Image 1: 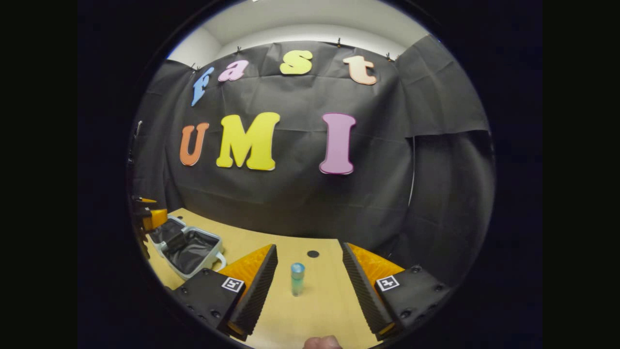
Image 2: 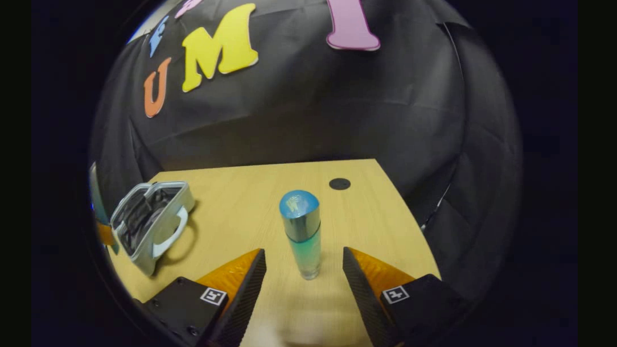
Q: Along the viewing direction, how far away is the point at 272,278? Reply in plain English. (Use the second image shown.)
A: Its depth is about 27 cm.
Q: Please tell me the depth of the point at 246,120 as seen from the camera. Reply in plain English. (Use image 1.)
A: Estimated at 73 cm.
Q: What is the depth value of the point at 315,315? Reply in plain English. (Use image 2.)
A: I'd say 20 cm.
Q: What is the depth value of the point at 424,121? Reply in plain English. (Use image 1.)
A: Around 60 cm.
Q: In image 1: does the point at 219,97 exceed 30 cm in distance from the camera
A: yes
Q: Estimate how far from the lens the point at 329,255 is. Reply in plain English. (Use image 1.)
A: 66 cm or so.
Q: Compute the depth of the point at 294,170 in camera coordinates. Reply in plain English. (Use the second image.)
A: Roughly 61 cm from the viewpoint.
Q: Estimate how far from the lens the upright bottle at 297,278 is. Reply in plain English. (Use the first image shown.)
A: That's 35 cm.
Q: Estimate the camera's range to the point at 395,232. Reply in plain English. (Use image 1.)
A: Close to 82 cm.
